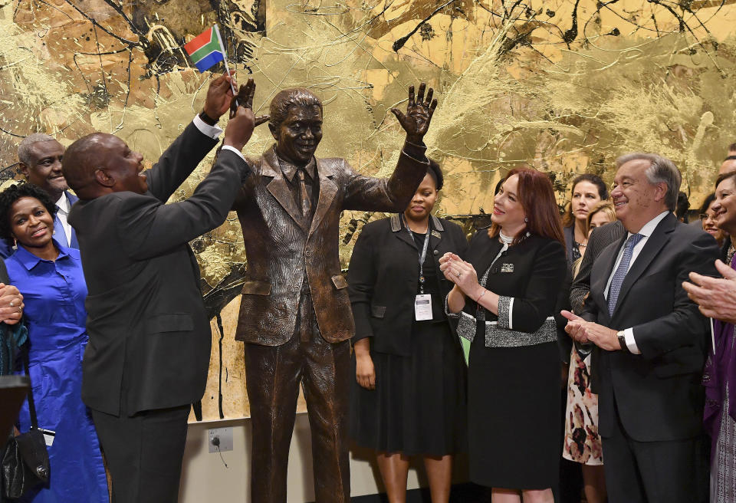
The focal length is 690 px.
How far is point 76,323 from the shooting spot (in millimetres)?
3014

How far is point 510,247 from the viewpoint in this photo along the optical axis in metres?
3.32

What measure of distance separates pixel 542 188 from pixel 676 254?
0.69 m

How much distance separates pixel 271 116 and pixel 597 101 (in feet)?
9.98

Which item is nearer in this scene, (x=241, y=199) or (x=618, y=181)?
(x=241, y=199)

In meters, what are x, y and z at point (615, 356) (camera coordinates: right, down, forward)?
(1.08, 0.46, 2.99)

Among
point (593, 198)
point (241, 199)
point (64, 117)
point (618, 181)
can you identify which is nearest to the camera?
point (241, 199)

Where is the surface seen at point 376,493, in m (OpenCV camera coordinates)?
(0.06, 1.52, 4.30)

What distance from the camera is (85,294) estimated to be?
3.05 metres

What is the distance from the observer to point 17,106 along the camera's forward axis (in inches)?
143

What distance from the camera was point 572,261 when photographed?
4.23 m

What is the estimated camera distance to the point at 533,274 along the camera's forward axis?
126 inches

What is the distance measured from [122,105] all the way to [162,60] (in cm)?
34

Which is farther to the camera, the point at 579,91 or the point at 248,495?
the point at 579,91

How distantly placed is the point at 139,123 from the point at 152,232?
6.16 ft

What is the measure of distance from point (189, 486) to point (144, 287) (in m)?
2.08

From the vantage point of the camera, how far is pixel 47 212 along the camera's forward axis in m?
3.06

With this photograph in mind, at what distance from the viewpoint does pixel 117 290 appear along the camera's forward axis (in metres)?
2.28

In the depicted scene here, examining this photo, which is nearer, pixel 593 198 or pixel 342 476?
pixel 342 476

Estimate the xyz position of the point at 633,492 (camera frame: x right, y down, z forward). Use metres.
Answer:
(1.16, 1.05, 2.99)

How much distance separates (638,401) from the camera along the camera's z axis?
2.91 meters

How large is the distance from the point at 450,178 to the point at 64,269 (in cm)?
248

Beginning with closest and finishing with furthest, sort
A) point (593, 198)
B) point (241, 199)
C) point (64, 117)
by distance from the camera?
point (241, 199)
point (64, 117)
point (593, 198)
